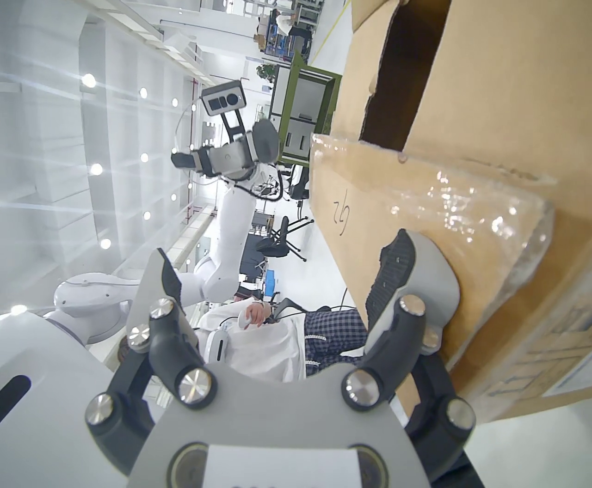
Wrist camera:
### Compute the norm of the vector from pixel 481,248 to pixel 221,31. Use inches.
Around 256.2 inches, point to point.

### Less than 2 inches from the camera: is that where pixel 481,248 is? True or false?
false

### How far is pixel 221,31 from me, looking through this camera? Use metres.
Depth: 4.578 metres.

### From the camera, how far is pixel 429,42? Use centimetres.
I'd say 19.7 centimetres.

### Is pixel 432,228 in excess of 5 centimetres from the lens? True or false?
true

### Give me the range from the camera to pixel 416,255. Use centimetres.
Roughly 8.1 centimetres.

